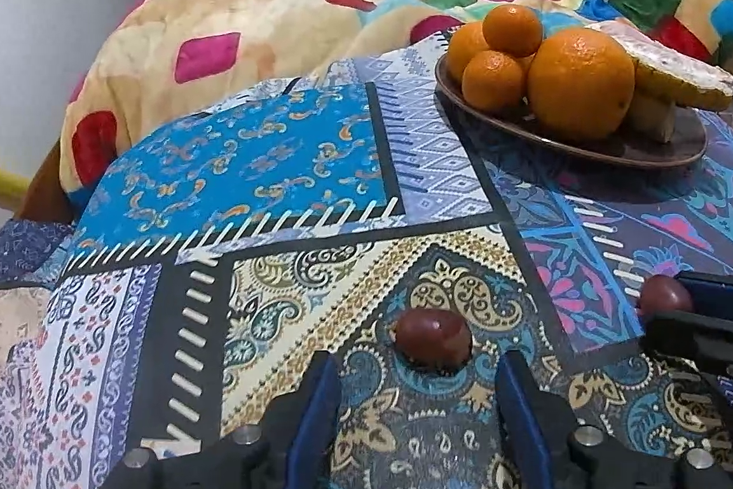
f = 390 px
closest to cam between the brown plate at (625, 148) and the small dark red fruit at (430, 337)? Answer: the small dark red fruit
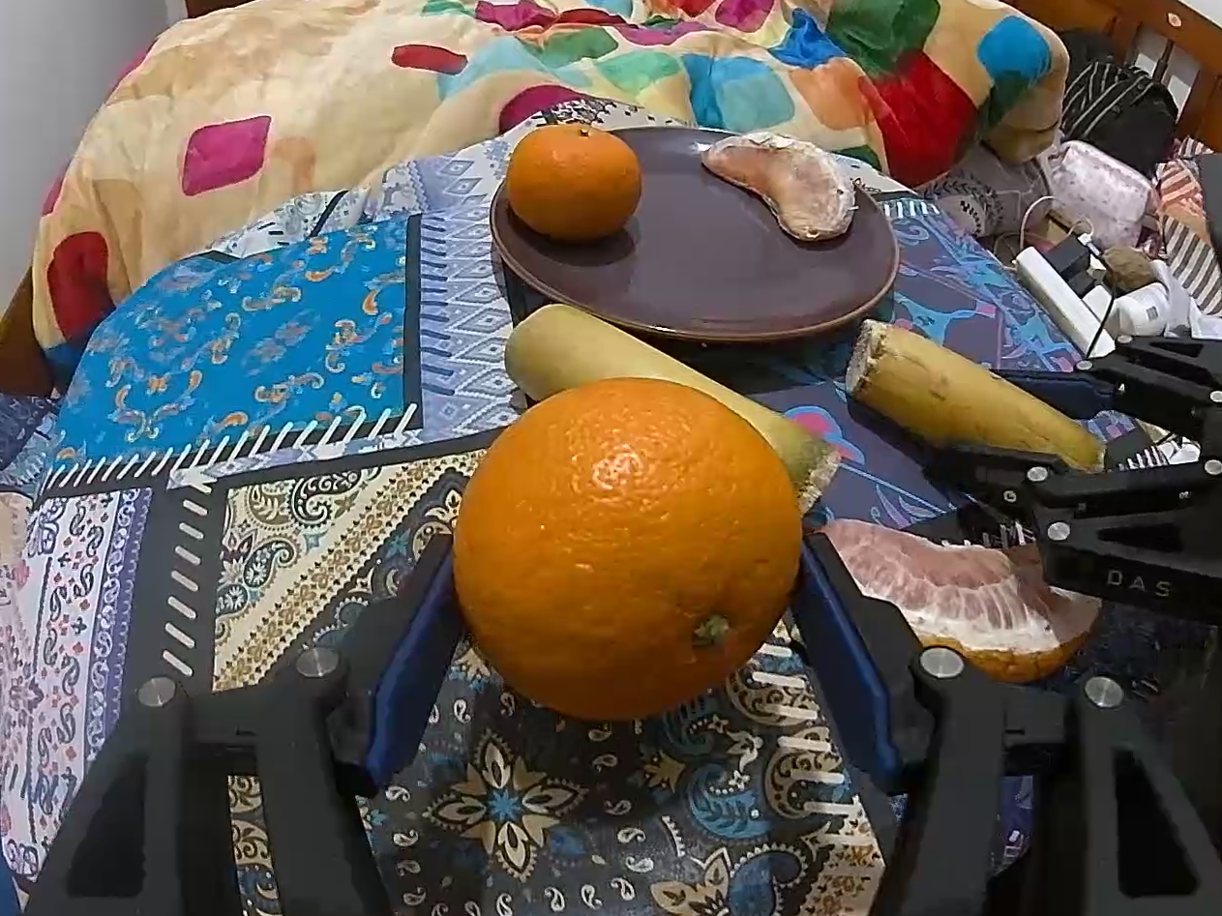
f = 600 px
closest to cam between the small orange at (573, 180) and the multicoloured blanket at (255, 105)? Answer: the small orange
